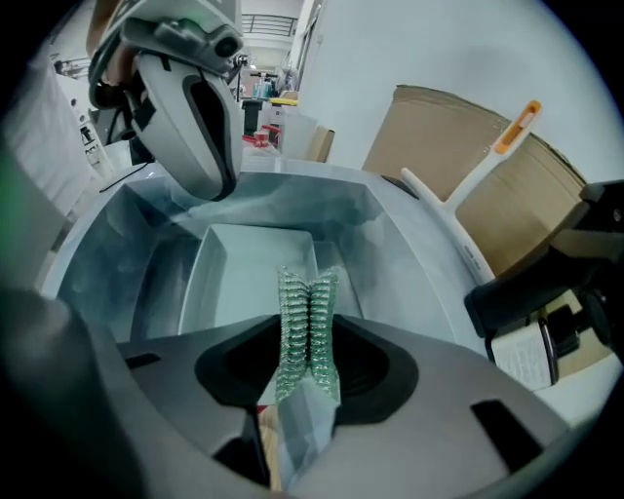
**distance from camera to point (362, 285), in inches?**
8.4 in

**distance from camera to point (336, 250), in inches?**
11.1 in

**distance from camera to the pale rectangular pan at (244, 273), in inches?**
8.3 in

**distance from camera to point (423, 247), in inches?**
5.6 in

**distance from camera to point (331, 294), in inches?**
4.0 in

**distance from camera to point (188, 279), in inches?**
6.8 in

